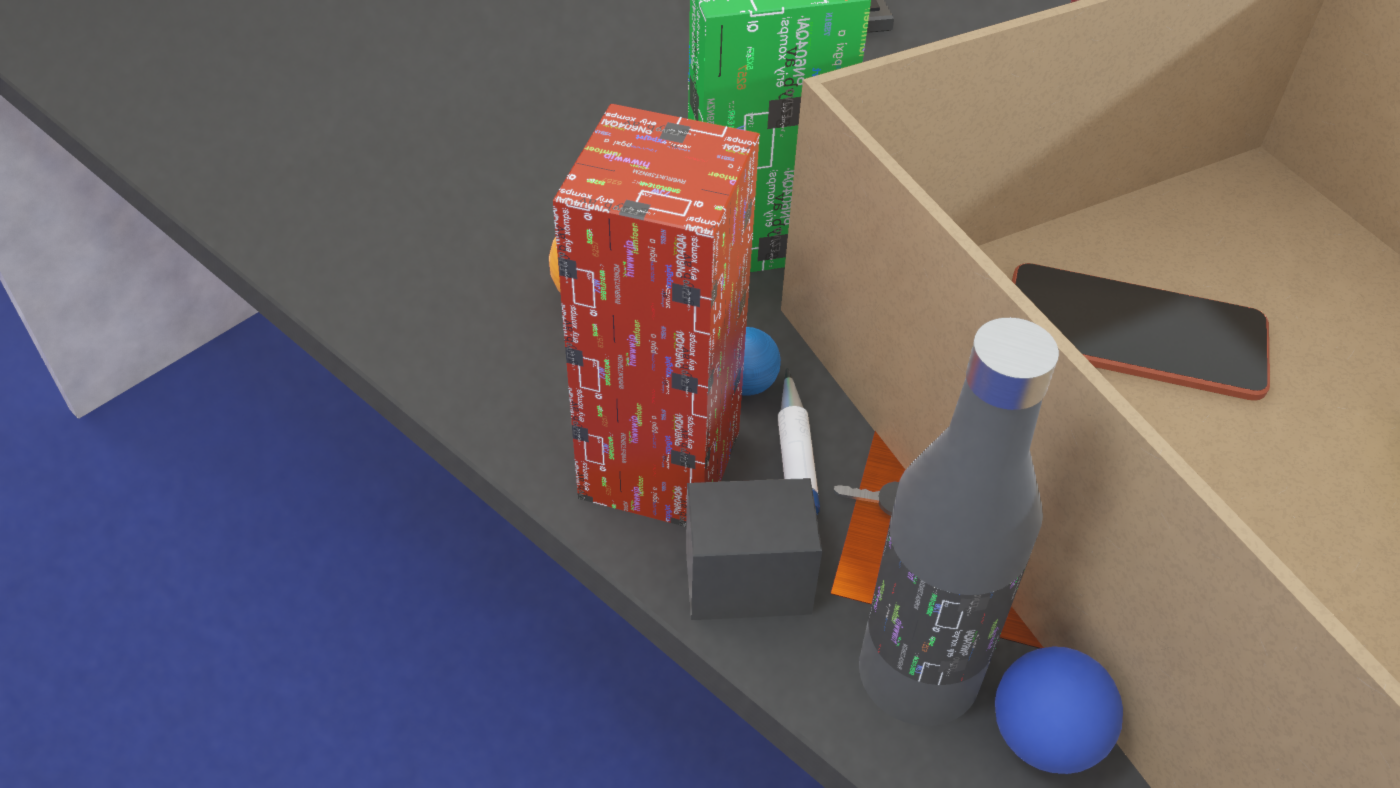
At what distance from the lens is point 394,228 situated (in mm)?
837

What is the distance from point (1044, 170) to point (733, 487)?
1.094ft

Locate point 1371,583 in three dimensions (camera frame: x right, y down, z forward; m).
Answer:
(0.352, 0.099, 0.663)

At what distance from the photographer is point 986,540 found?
1.634ft

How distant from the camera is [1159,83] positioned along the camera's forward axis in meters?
0.803

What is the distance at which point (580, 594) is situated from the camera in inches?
53.50

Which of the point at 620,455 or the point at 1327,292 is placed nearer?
the point at 620,455

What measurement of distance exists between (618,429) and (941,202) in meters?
0.277

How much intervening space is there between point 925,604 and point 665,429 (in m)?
0.161

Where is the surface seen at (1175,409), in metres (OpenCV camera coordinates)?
(0.279, 0.009, 0.741)

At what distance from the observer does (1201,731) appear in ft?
1.763

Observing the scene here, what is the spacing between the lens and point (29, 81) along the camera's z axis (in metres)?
0.938

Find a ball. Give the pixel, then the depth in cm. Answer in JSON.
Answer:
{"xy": [1059, 710], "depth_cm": 55.5}

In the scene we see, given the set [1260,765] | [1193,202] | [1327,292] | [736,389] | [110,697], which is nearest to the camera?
[1260,765]

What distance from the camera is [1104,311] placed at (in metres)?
0.783

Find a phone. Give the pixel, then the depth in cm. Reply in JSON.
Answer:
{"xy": [1155, 331], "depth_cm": 77.2}

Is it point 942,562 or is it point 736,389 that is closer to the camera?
point 942,562

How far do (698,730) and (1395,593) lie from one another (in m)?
0.737

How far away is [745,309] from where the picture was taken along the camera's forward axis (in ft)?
2.118
